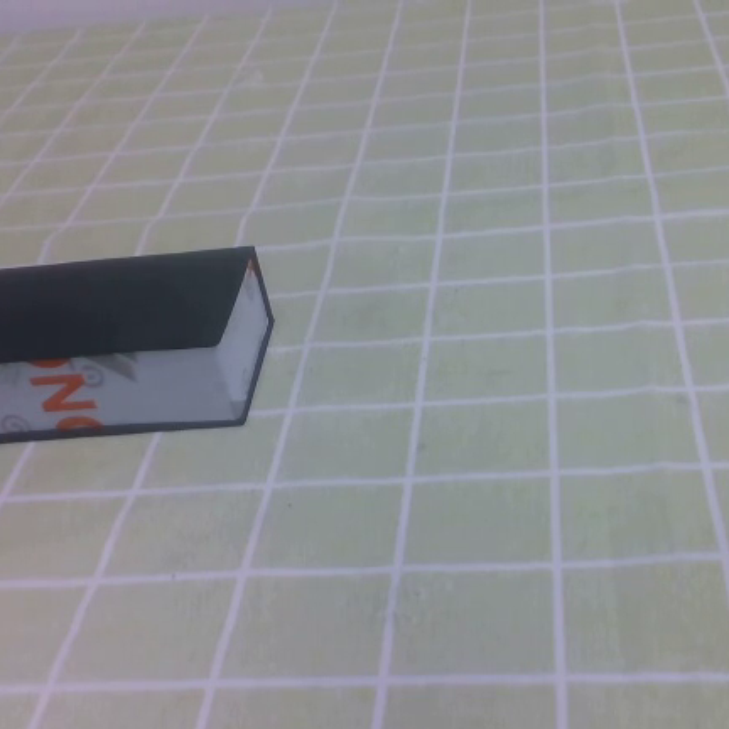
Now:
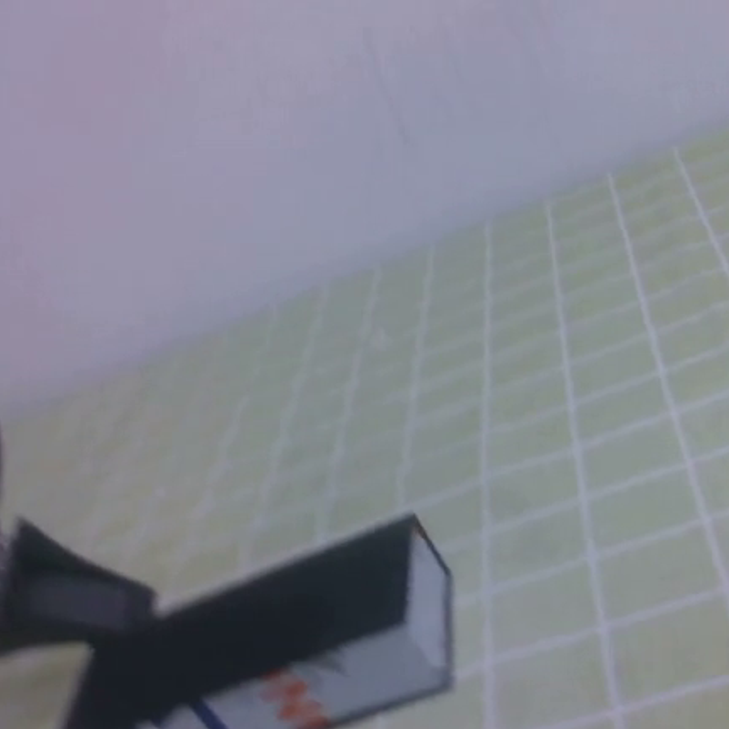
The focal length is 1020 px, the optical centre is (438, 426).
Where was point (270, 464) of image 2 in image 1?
[101, 172]
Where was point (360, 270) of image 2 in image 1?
[252, 3]
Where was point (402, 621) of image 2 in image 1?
[212, 347]
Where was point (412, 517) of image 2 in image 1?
[250, 250]
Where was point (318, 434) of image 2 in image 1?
[162, 155]
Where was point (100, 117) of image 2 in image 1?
out of view
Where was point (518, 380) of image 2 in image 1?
[395, 157]
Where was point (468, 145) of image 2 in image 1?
out of view
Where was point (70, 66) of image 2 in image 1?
out of view
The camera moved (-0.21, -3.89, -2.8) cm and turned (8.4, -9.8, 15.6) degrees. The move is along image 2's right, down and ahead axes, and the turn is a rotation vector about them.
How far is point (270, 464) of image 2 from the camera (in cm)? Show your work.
Match in image 1: (101, 172)
Lens distortion: small
With the camera's turn undone = (101, 172) rotated by (-8.4, 9.8, -15.6) degrees = (256, 403)
Disparity in y = 403 - 464 = -61 px
Pixels from centre = 403 - 426 = -23 px
Depth = (focal length * move down - pixels from centre * move ahead) / disparity = (1020 * (-3.89) - (-23) * (-2.8)) / (-61) = (-3967.8 - 64.4) / (-61) = -4032.2 / (-61) = 66.1 cm
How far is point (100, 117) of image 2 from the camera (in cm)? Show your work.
Match in image 1: out of view, so can't triangulate
Depth: about 77.3 cm
